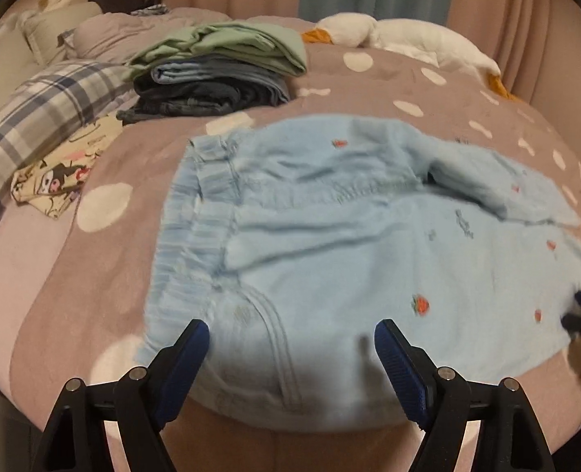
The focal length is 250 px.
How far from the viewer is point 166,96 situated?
0.322 metres

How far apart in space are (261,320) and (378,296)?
0.233ft

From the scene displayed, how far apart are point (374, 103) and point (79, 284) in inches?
20.01

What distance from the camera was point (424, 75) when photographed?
47.0cm

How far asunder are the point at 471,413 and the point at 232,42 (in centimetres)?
42.2

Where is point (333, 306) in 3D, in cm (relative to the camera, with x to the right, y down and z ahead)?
(2.4, 4.0, 13.7)

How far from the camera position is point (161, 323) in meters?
0.125

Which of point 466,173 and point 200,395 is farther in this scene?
point 466,173

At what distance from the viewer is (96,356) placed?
0.378 feet

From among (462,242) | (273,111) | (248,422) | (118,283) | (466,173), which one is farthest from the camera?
(273,111)

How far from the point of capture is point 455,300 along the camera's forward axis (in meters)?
0.145

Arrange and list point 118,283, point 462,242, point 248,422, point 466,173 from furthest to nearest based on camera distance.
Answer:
point 466,173 → point 462,242 → point 118,283 → point 248,422

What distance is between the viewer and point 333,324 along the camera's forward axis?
0.426 feet

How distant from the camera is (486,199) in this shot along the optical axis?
21.2 cm

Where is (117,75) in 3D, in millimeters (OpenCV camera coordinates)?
(-394, -376, 385)

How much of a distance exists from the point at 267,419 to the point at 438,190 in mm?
245

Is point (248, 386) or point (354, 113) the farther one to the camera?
point (354, 113)

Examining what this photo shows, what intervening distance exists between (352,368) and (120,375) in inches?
5.48

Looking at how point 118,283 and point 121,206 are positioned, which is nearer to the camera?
point 118,283

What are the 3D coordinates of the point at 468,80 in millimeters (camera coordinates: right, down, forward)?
(520, -478, 501)

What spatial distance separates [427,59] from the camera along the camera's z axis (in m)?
0.562

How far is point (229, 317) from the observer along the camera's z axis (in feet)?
0.424

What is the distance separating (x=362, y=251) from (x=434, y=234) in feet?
0.236
